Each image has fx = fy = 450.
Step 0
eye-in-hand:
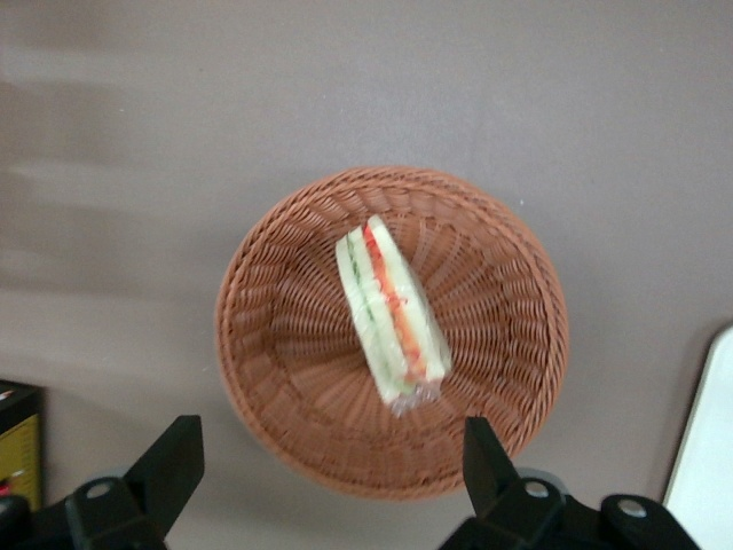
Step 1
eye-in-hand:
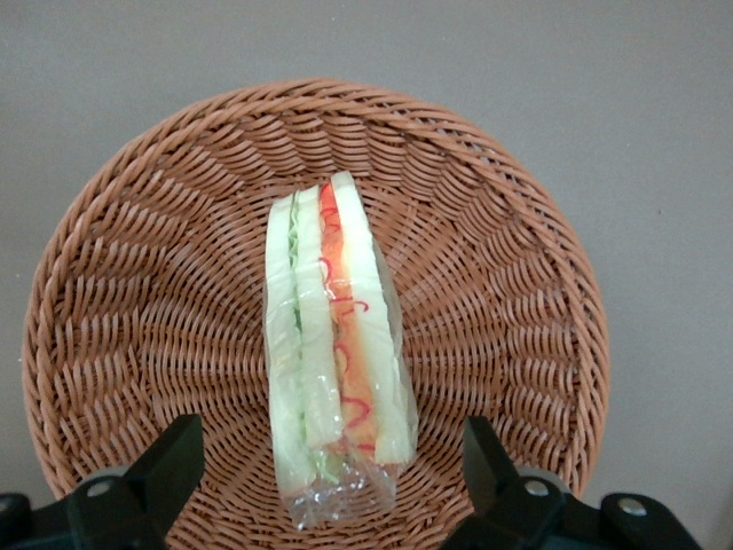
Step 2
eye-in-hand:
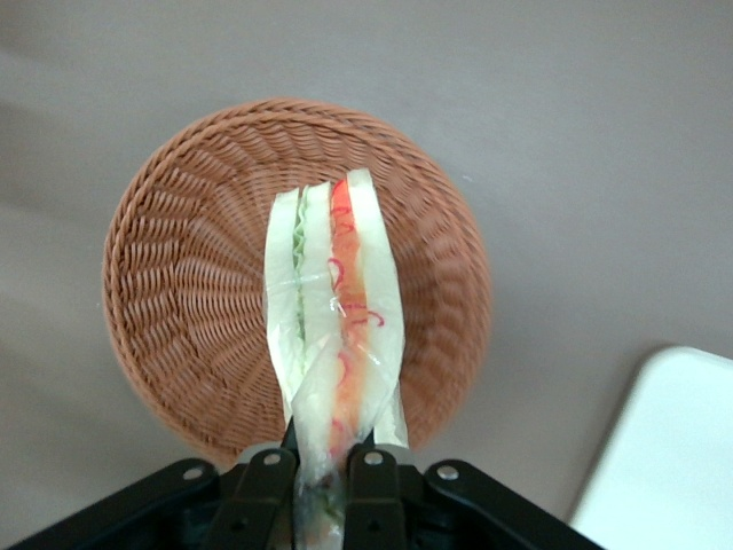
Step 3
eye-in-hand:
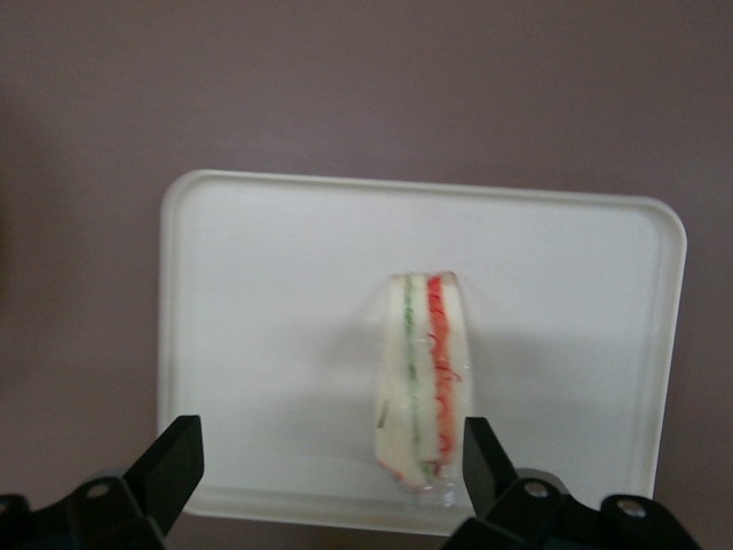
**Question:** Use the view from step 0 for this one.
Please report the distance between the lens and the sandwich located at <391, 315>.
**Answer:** 31.4 cm

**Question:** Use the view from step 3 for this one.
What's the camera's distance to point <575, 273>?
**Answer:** 32.7 cm

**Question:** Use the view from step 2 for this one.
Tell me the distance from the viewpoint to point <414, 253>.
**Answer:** 35.6 cm

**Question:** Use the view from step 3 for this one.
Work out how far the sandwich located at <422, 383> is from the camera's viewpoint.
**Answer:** 28.1 cm

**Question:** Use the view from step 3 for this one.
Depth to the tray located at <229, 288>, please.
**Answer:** 33.7 cm

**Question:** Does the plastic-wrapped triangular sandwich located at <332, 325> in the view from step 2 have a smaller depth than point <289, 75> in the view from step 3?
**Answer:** yes

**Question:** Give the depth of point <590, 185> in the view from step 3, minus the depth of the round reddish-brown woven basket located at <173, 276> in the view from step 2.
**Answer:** -5.2 cm

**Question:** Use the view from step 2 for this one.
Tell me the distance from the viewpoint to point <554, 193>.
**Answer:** 35.4 cm

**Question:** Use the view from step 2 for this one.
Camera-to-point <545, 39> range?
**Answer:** 33.4 cm

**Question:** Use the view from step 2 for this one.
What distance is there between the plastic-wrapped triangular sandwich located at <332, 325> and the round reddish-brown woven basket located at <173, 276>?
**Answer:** 27.3 cm

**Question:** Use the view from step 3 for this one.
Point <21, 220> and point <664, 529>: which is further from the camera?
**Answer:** point <21, 220>

